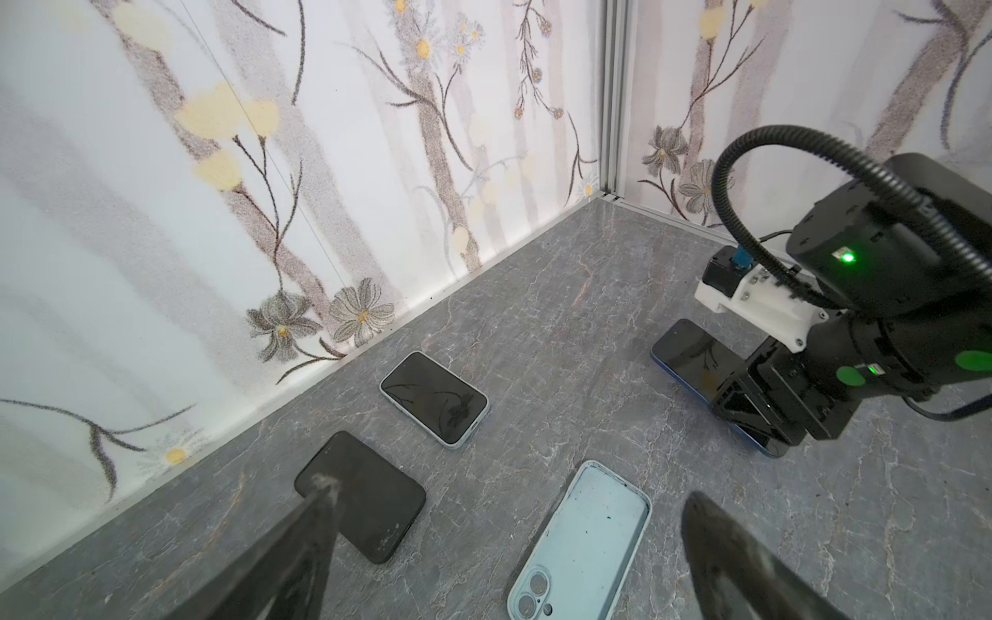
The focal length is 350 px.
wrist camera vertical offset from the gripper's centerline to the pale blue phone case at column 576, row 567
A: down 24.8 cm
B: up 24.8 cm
A: down 24.8 cm
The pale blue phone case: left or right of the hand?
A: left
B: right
B: right
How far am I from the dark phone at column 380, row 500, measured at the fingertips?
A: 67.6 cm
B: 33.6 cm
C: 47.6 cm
B: 33.6 cm
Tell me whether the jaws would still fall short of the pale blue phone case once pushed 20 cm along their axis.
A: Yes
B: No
B: No
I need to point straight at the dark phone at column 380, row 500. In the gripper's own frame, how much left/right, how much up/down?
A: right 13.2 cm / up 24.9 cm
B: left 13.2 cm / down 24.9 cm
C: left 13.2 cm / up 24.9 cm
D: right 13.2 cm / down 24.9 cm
B: left 13.2 cm / down 24.9 cm
